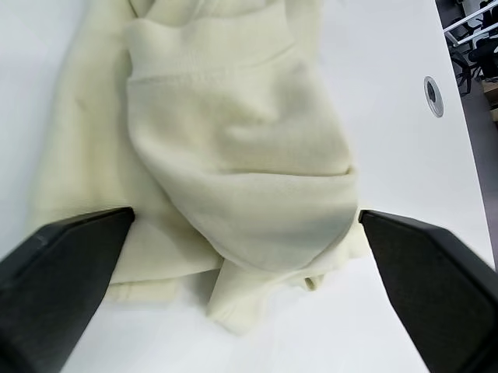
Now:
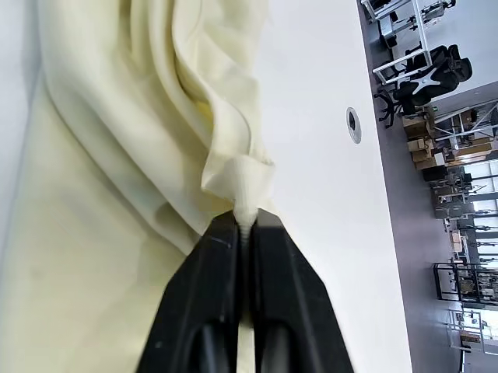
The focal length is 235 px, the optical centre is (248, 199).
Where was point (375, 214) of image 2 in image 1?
[464, 199]
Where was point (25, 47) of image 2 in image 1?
[115, 60]
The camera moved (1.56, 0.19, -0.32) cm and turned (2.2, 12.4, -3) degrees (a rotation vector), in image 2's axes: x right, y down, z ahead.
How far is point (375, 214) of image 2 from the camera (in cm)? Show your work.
In image 1: (464, 199)
Lens distortion: small
Without the rotation = (464, 199) rotated by (-2.2, -12.4, 3) degrees = (384, 216)
Parallax in x = 384 - 375 = 9 px, too small to triangulate
Estimated depth ≈ 39.4 cm
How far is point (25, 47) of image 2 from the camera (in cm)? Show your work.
In image 1: (115, 60)
Lens distortion: too large to triangulate
Estimated depth ≈ 9.5 cm
